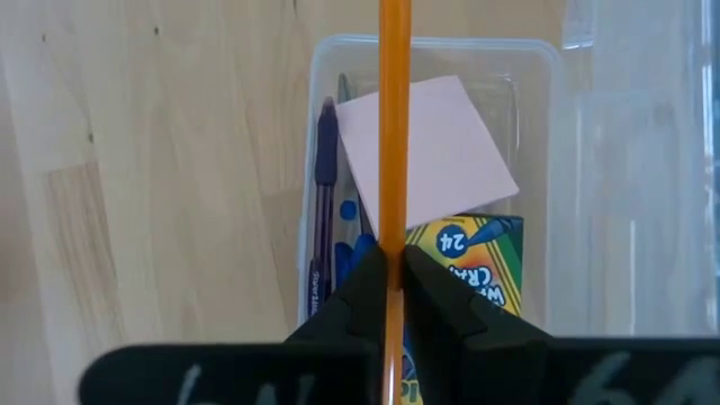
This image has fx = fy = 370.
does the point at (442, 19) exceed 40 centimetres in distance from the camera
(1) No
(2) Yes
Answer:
1
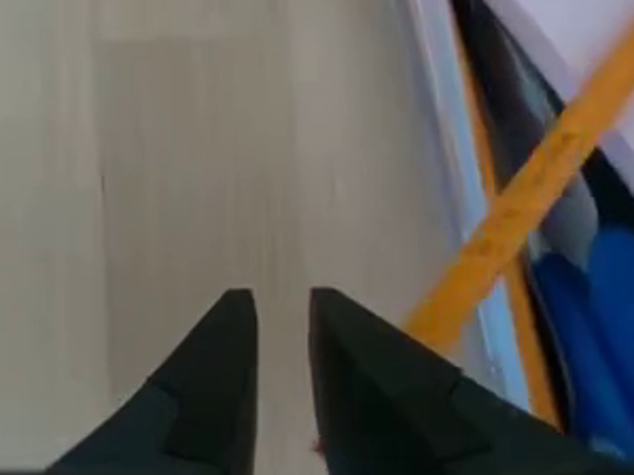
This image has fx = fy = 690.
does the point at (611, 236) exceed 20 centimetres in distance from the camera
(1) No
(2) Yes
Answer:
1
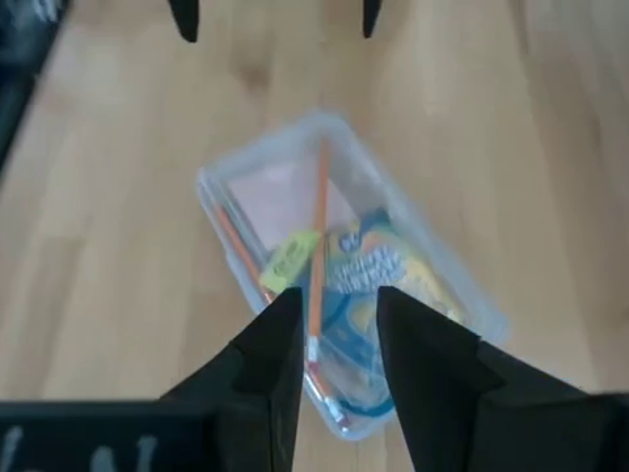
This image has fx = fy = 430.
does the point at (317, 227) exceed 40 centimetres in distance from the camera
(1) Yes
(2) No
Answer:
2
